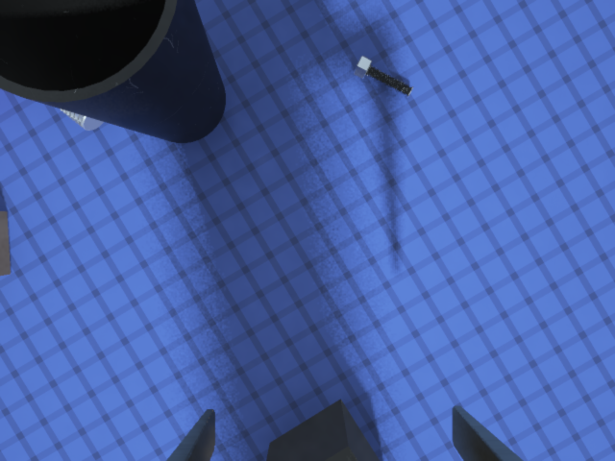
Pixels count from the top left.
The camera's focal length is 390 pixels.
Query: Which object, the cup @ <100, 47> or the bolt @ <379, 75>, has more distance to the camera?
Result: The bolt
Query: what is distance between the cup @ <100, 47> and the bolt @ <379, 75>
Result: 12.9 cm
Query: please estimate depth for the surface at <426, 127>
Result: 20.7 cm
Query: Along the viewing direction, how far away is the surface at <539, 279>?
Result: 20.8 cm
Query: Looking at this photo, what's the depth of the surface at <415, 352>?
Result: 20.9 cm
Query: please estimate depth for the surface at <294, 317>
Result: 21.0 cm
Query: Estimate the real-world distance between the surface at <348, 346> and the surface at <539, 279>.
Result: 10.7 cm
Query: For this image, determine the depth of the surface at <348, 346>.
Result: 21.0 cm
